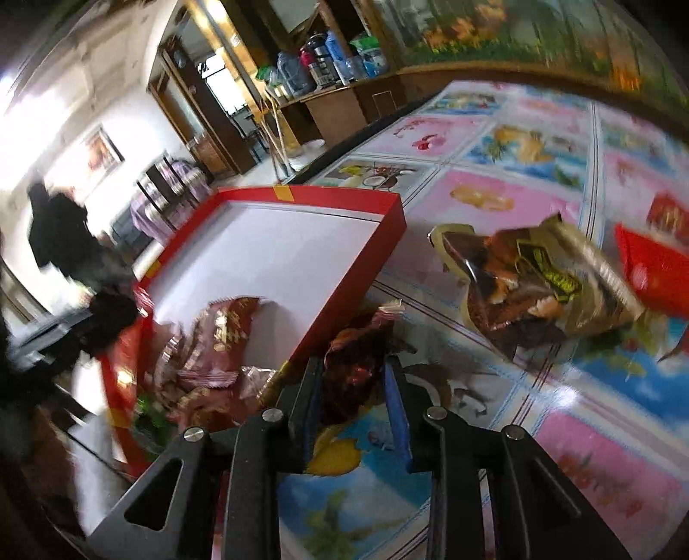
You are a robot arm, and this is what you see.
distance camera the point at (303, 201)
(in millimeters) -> 215
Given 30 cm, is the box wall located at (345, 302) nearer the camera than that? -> yep
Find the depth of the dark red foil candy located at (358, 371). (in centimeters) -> 10.7
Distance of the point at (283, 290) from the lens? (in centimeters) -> 16.5
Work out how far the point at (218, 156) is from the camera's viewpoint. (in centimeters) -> 303.2
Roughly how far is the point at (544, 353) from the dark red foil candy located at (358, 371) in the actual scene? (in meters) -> 0.084
